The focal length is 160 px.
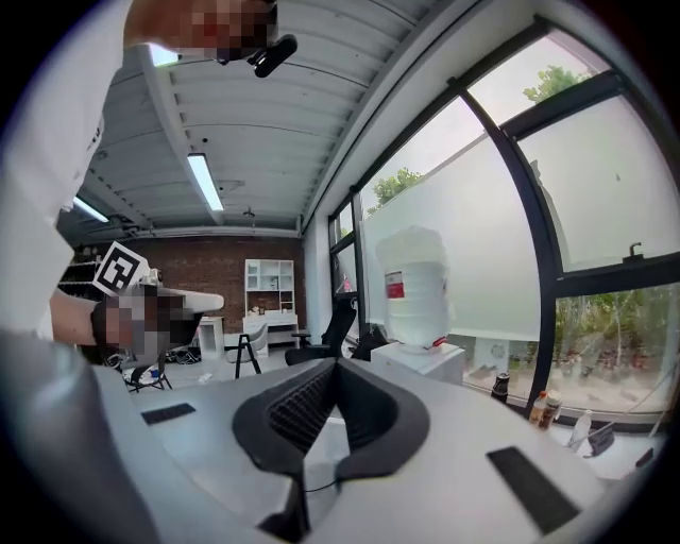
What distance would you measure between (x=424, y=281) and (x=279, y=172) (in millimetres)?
2423

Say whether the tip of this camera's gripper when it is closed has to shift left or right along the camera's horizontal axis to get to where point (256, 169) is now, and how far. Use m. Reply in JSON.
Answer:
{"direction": "left", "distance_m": 1.165}

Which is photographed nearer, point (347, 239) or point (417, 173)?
point (417, 173)

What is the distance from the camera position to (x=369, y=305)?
187.0cm

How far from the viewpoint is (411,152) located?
1.178 metres

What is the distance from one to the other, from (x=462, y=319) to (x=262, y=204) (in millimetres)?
3380

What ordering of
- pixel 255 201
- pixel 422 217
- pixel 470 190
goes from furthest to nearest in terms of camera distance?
pixel 255 201 > pixel 422 217 > pixel 470 190

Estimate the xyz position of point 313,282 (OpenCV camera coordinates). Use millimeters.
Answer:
(-475, 127, 2869)

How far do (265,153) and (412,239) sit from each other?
215.0 centimetres

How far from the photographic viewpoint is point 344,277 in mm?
2781

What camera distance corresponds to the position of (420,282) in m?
0.514

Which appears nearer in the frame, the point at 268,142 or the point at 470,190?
the point at 470,190

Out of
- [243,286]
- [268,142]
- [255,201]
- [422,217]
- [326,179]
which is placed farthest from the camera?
[243,286]

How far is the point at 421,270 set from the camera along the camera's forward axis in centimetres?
51.2

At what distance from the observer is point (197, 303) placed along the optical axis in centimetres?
18.1

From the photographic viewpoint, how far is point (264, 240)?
3403mm

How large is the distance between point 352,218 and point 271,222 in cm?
226.2

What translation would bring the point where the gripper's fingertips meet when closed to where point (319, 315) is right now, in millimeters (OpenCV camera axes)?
(-347, 624, 2544)

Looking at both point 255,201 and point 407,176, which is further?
point 255,201

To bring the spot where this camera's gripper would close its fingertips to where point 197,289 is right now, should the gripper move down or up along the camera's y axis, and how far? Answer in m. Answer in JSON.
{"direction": "down", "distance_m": 0.253}

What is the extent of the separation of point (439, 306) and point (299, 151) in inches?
87.41

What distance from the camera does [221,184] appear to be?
196.4cm

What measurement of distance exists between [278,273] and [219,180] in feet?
6.763

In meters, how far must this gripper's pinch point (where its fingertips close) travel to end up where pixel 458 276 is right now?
1.135

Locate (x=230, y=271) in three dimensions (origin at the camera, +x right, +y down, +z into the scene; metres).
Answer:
(-2.372, -0.080, 3.051)

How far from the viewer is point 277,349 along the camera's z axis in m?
3.010

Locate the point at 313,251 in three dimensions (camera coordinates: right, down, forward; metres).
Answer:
(-0.484, -0.441, 2.906)
